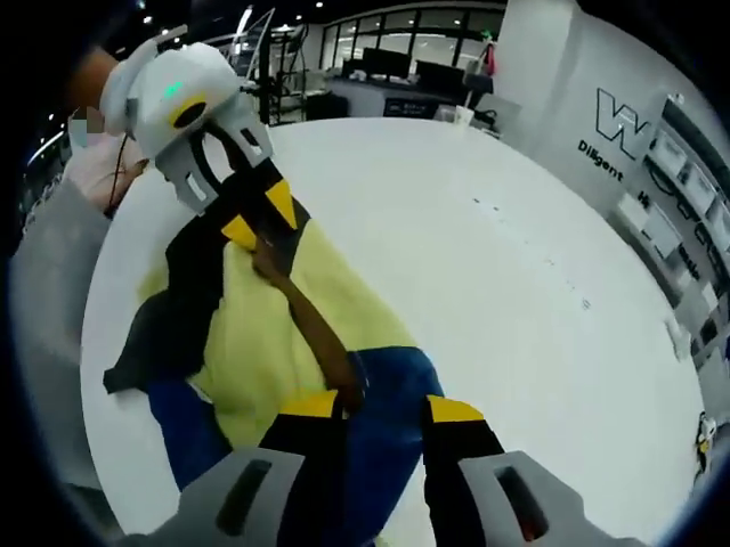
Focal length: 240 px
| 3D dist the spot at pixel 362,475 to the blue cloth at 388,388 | 58 mm |
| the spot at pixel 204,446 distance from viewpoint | 91 mm |
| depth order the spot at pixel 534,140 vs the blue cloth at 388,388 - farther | The spot at pixel 534,140 |
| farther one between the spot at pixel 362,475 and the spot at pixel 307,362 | The spot at pixel 307,362 |
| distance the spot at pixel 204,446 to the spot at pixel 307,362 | 93 mm |
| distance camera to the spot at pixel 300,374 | 143 mm |
